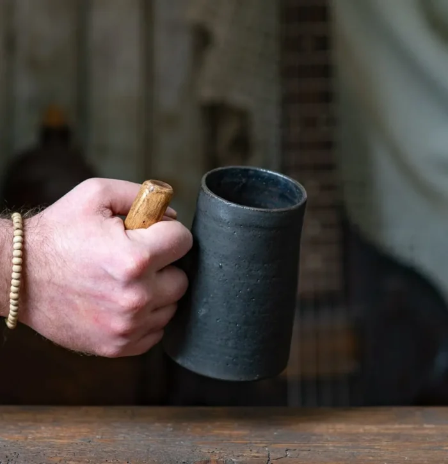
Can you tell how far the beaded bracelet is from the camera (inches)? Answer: 23.0 in
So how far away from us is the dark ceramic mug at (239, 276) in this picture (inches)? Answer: 22.6 in
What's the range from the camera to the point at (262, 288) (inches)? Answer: 22.7 in
